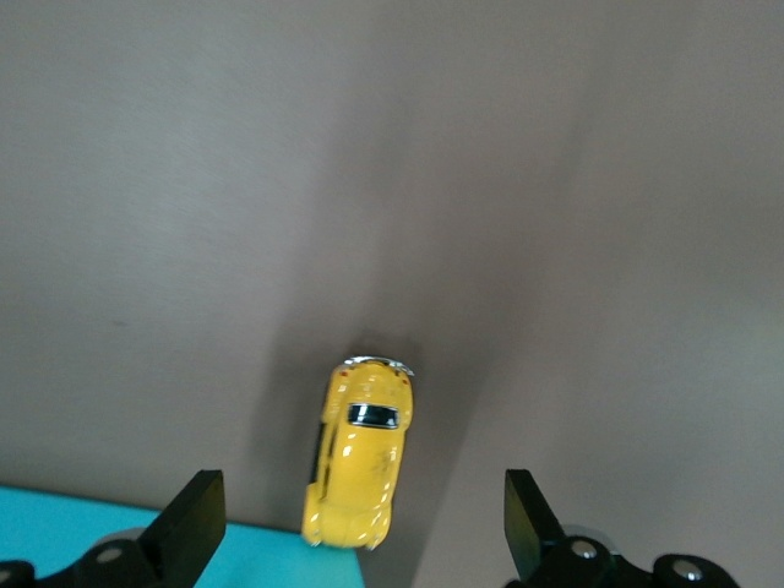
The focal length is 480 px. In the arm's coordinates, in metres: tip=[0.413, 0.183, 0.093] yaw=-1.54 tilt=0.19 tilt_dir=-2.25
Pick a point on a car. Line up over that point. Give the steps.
Car: at (369, 403)
Going straight down, the gripper lands at: (354, 404)
Gap right in the picture ≈ 0.007 m
Gap up in the picture ≈ 0.000 m
Picture right, in the arm's axes = (cos(yaw), sin(yaw)) = (cos(-1.54), sin(-1.54)) = (0.031, -1.000)
Picture up, in the arm's axes = (-sin(yaw), cos(yaw)) = (1.000, 0.031)
Move = gap right × picture right + gap up × picture up = 0.007 × (0.031, -1.000) + 0.000 × (1.000, 0.031) = (0.000, -0.007) m
Target = tip + move = (0.413, 0.183) + (0.000, -0.007) = (0.413, 0.176) m
Distance to move = √(0.000² + (-0.007)²) = 0.007 m
Lined up before moving (within 0.02 m)? 0.007 < 0.02, so yes
